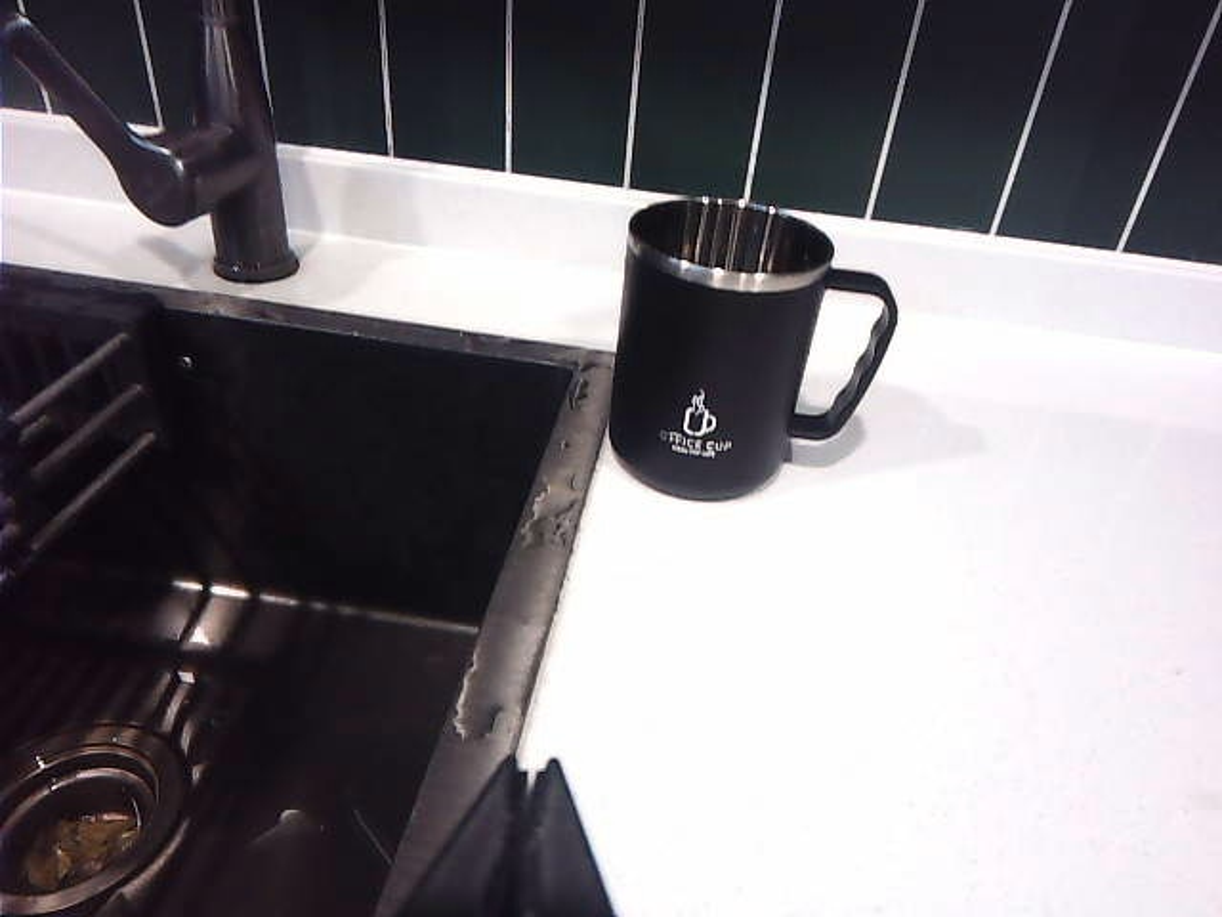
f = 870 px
A grasp on the mug requires a jaw opening of about 4.4 inches.
Along the camera's viewing axis, the small white logo at <697, 419> is 14.1 inches out.
From the camera's viewpoint, the farther of the drain and the mug is the drain.
The real-world distance between the mug at <728, 277> and the small white logo at <697, 419> is approximately 2.5 inches.
